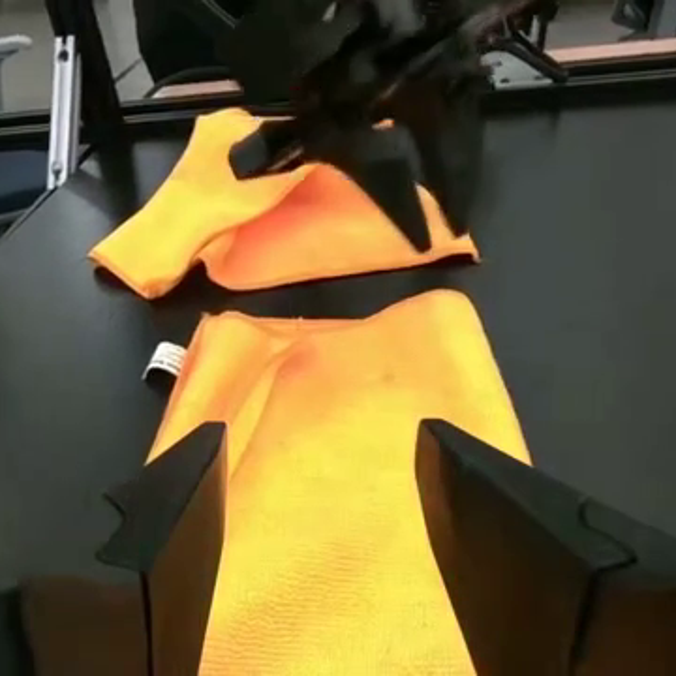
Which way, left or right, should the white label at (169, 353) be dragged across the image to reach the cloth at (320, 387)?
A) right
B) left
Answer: A
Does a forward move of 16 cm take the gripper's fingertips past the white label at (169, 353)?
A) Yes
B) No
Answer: B
